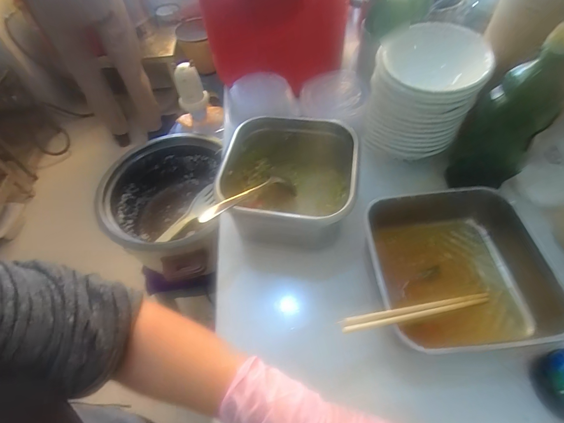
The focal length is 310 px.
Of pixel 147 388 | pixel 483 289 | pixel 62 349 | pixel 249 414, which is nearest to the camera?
pixel 62 349

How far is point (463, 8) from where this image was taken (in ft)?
1.766

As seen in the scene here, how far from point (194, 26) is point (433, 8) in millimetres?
1529

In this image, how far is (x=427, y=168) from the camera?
0.519 metres

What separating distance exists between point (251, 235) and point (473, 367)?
0.317 metres

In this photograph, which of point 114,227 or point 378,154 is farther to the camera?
point 114,227

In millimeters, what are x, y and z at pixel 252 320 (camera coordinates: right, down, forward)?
(-40, 146, 423)

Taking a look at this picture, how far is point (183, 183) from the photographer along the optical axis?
935mm

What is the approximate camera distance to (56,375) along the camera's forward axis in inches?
8.52

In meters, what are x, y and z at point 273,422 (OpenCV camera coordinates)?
(-0.007, 0.171, 0.255)

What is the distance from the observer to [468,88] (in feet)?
1.350

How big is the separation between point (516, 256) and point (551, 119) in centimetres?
18.4

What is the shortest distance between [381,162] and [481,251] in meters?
0.192

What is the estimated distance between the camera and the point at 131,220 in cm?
82.2

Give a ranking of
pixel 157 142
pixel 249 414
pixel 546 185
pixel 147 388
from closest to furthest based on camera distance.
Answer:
pixel 249 414 → pixel 147 388 → pixel 546 185 → pixel 157 142

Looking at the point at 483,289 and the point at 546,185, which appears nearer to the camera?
the point at 483,289

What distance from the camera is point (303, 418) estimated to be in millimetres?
260

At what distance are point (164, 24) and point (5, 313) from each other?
2069mm

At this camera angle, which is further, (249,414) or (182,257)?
(182,257)

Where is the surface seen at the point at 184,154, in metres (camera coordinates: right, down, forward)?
(-0.272, -0.160, 0.877)

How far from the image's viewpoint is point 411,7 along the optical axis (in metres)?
0.500

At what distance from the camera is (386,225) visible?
1.484ft

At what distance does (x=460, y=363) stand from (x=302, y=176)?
32.9cm
